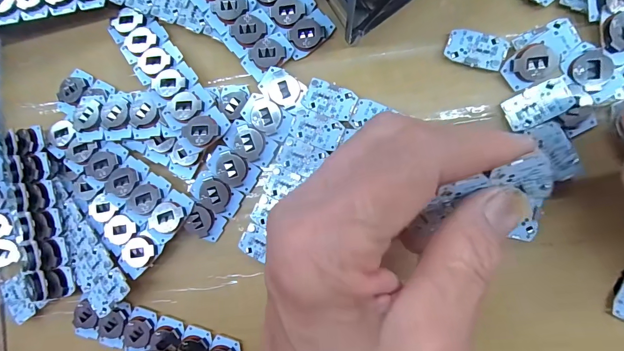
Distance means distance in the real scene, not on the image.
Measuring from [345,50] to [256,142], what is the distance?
0.07m

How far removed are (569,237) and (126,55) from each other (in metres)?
0.27

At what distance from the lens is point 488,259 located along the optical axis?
110 millimetres

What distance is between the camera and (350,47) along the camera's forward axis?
7.68 inches

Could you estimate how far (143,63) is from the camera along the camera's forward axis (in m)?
0.20

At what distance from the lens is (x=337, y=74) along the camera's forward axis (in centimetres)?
19.5

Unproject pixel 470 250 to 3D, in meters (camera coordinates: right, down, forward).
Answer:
(0.051, 0.024, 0.110)

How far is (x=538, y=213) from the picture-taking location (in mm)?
176

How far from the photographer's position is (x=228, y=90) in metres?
0.20

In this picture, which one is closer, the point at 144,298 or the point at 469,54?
the point at 469,54

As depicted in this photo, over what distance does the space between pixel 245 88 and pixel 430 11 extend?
11.4 cm

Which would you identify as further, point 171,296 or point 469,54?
point 171,296

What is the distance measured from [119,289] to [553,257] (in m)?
0.24

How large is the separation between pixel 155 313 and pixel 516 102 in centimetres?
23.8

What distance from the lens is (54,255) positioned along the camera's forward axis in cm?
19.7

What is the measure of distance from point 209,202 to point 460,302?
0.459 feet

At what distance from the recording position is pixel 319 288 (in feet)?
0.30

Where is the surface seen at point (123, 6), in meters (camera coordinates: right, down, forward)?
(-0.119, -0.106, 0.205)

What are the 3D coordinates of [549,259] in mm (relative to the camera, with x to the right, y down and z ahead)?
(124, 44, 182)

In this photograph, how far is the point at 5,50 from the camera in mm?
225
